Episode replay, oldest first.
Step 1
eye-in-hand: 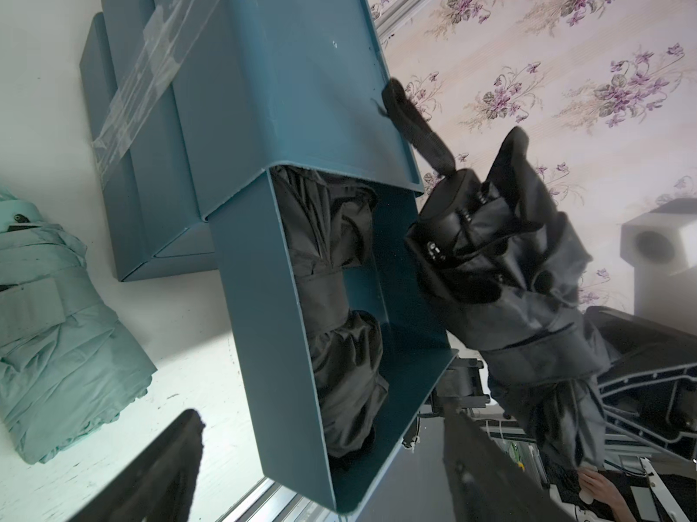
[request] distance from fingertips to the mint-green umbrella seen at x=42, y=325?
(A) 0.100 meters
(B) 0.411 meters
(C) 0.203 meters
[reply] C
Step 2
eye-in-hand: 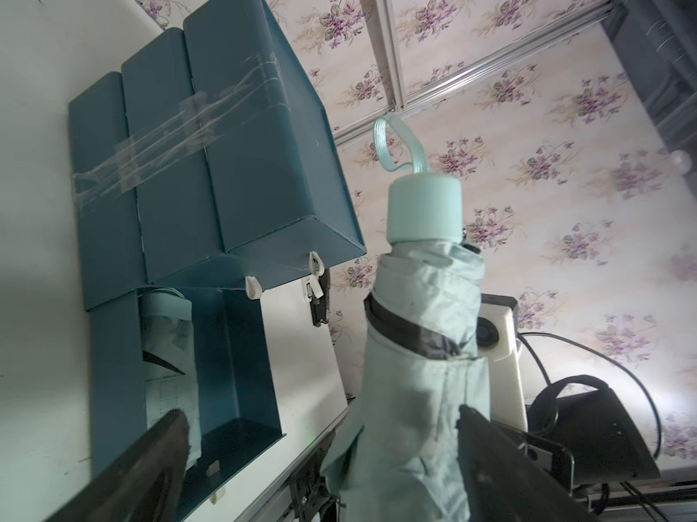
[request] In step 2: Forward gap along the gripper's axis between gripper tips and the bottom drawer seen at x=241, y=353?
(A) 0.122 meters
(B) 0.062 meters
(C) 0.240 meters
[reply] C
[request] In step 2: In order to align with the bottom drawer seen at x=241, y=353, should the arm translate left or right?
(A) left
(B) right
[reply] A
